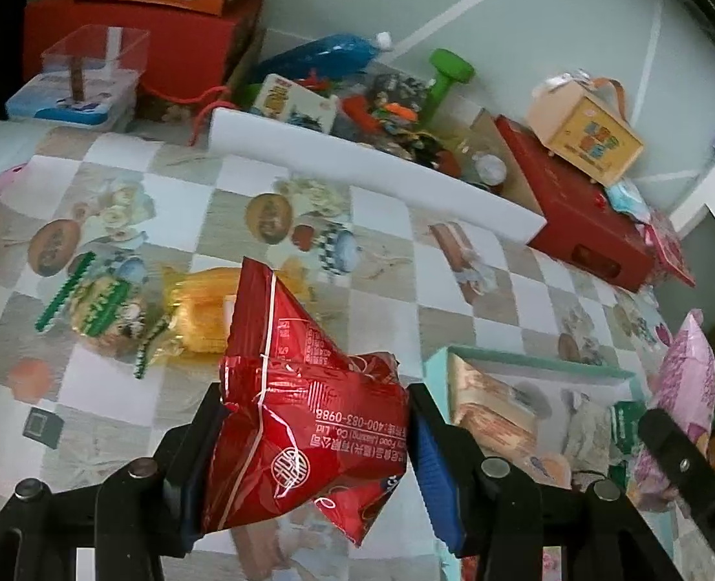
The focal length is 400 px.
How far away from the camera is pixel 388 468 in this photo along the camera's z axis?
91 millimetres

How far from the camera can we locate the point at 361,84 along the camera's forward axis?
1.791ft

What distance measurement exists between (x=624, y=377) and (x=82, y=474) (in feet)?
1.661

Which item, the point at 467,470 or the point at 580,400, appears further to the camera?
the point at 580,400

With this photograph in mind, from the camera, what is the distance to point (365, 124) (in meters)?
0.495

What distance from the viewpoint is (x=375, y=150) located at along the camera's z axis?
0.384 m

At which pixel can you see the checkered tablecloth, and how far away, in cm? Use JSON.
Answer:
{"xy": [381, 261], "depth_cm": 33.9}

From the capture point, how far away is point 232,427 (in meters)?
0.085

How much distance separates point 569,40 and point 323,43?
432 mm

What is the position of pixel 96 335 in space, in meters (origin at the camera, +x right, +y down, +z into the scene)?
(-0.148, 0.026, 0.190)

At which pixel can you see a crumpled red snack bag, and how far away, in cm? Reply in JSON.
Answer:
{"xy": [297, 402], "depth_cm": 8.8}

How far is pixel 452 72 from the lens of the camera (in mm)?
539

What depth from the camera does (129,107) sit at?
0.385m

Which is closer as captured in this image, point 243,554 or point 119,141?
point 243,554

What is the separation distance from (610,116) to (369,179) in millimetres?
489

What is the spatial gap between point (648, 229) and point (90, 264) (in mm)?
878

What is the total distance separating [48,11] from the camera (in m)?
0.287

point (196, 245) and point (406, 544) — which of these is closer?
point (406, 544)

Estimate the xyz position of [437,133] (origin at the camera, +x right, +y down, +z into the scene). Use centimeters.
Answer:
(14.2, -26.8, 63.8)
